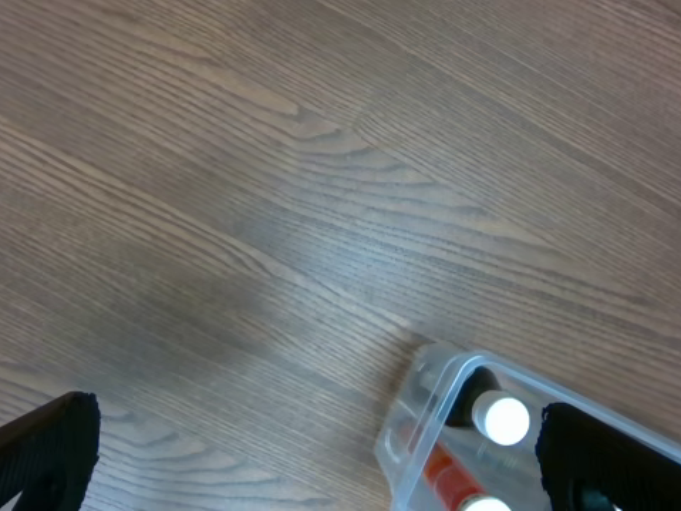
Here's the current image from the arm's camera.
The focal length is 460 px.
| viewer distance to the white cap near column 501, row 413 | 28.5 centimetres |
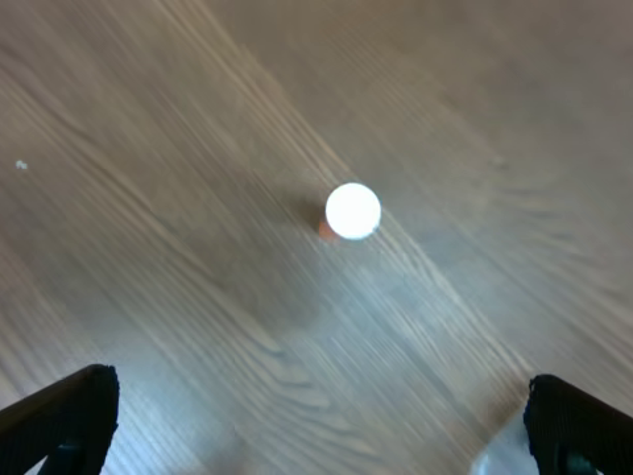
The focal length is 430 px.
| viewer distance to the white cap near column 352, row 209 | 27.1 centimetres |
